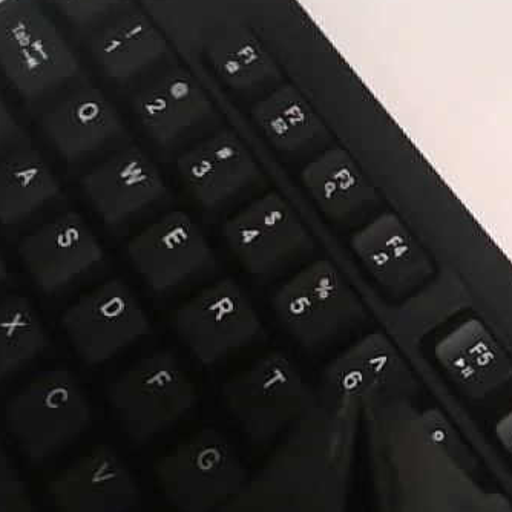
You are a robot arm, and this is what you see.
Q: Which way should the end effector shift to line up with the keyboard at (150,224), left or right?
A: Left.
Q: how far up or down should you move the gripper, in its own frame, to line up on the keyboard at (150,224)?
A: 2.4 cm up.
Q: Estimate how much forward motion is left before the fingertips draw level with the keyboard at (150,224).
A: Around 6.1 cm.
